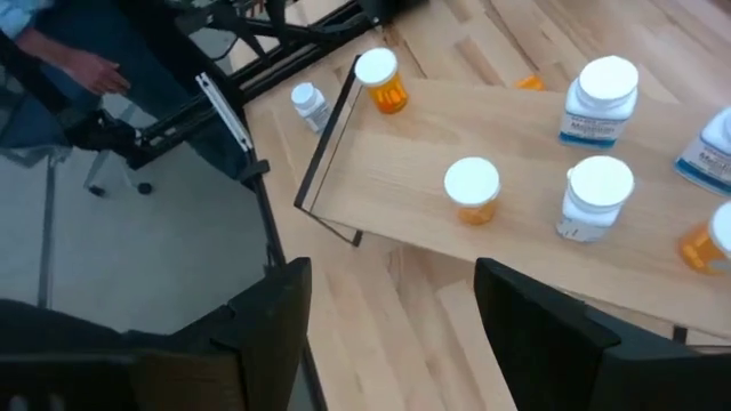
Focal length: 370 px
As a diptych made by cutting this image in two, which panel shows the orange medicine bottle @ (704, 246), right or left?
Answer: right
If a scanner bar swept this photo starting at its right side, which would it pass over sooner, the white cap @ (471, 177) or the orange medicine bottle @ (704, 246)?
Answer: the orange medicine bottle
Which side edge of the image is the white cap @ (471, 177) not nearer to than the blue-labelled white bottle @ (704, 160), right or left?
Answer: right
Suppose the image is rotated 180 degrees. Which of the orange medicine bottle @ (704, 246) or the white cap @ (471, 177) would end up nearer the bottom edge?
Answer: the white cap
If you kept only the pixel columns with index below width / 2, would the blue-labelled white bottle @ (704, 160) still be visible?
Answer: no
